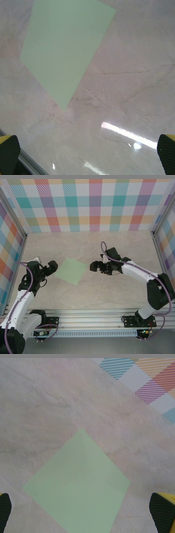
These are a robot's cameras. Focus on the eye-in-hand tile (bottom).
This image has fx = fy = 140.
straight-line distance the sheet @ (78,485) to the surface at (88,407) ... 209 mm
est. distance the surface at (68,515) to the surface at (78,396) ... 286 mm
the sheet @ (78,485) depth estimate ... 289 mm
the surface at (68,515)-the surface at (88,407) closer to camera ... the surface at (68,515)
depth reading for the surface at (173,364) ... 459 mm
the surface at (126,508)/the surface at (139,476) closer to camera ... the surface at (126,508)
the surface at (46,507) depth ... 239 mm
